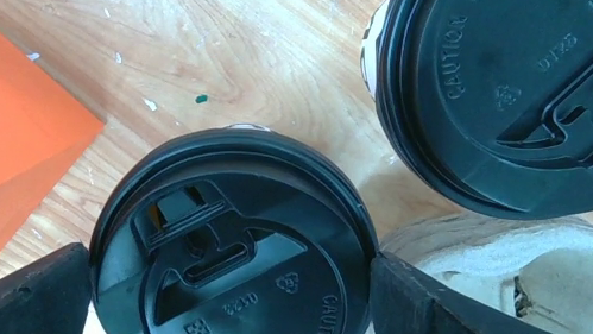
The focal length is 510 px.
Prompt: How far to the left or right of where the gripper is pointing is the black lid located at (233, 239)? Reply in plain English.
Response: Laterally, the black lid located at (233, 239) lies away from the gripper tips by 0.002 m right.

